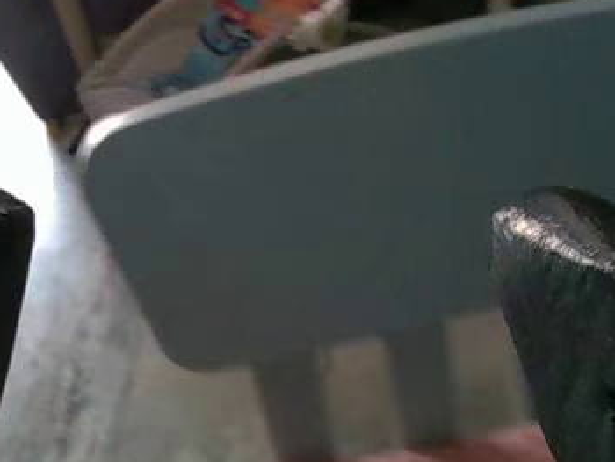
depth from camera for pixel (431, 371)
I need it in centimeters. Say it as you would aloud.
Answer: fifty-one centimetres
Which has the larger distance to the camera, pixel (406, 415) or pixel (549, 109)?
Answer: pixel (406, 415)
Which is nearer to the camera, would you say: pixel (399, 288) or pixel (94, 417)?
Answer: pixel (399, 288)
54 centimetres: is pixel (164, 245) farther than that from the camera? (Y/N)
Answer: N
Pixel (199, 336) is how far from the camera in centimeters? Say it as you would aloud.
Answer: forty-five centimetres
